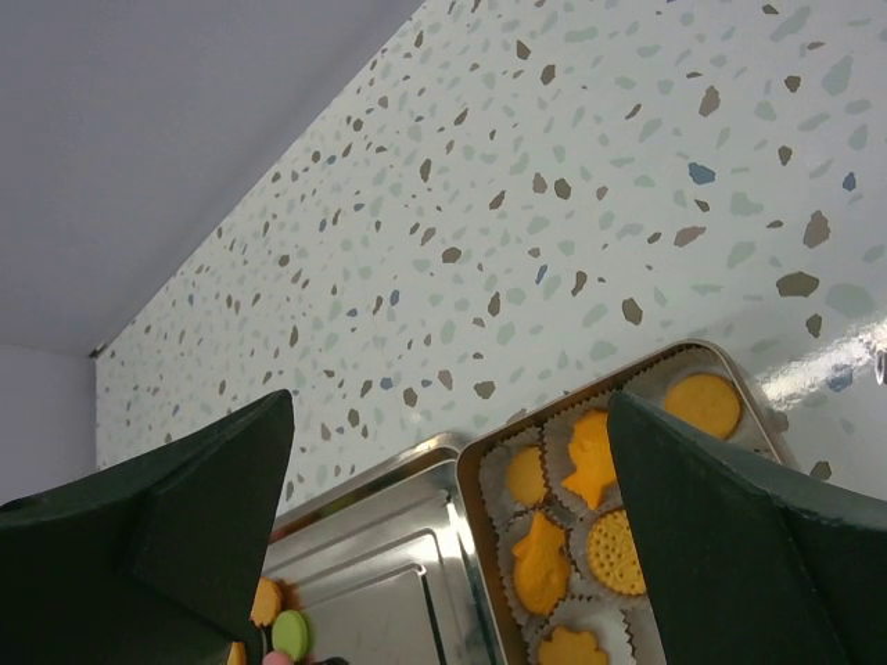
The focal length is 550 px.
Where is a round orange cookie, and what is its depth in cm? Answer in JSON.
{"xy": [614, 564], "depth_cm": 32.0}
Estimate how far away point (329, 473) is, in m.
0.52
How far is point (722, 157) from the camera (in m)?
0.36
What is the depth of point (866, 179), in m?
0.30
